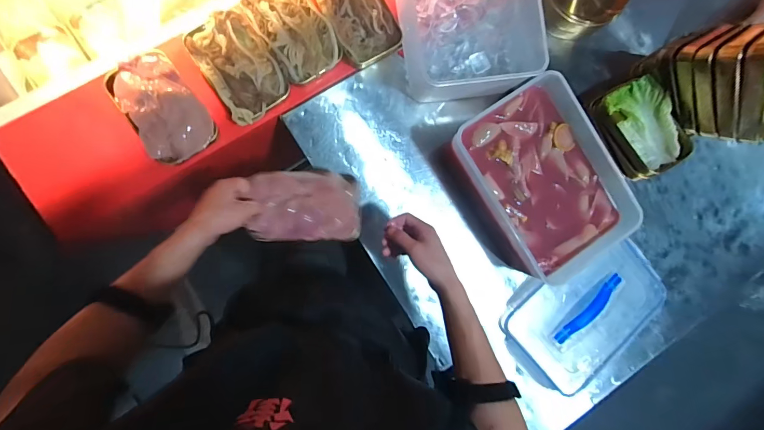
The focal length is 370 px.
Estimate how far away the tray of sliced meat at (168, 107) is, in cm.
60.3
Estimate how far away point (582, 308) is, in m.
0.739
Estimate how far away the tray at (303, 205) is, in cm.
59.2
